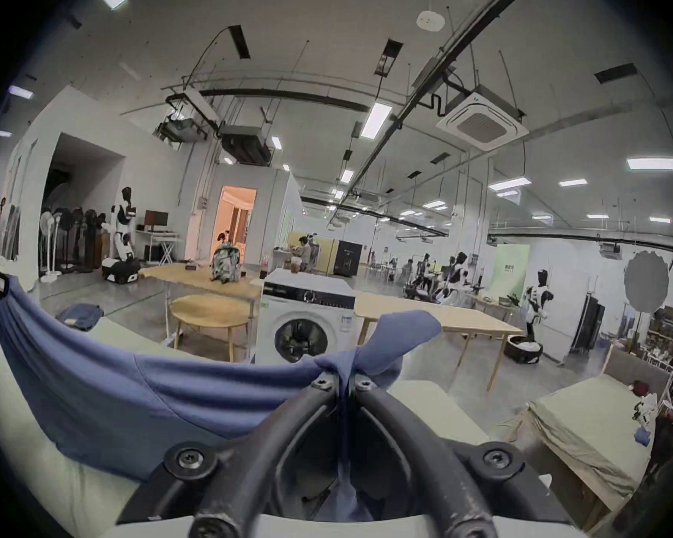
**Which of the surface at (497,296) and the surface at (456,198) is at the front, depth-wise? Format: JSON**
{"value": "surface at (497,296)"}

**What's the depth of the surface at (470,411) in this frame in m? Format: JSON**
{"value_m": 1.38}

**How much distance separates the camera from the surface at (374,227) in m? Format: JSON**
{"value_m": 7.73}

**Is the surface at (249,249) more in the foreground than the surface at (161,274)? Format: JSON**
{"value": false}

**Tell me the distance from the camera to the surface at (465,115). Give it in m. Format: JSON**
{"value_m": 2.06}

